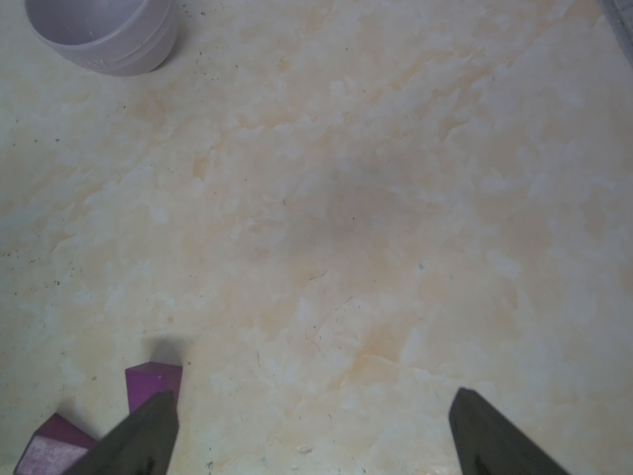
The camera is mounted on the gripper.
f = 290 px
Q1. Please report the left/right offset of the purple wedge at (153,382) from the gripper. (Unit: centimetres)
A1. Around 11.5 centimetres to the left.

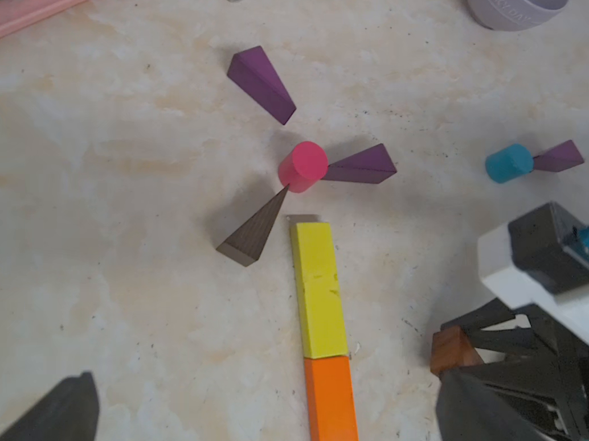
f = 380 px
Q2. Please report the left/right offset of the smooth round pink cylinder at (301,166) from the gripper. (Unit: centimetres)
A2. Around 3.4 centimetres to the right.

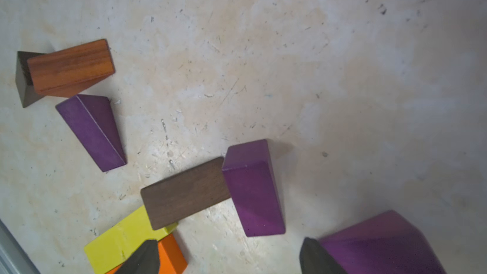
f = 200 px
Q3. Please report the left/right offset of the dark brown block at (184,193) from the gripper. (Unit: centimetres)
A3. Around 3.5 centimetres to the left.

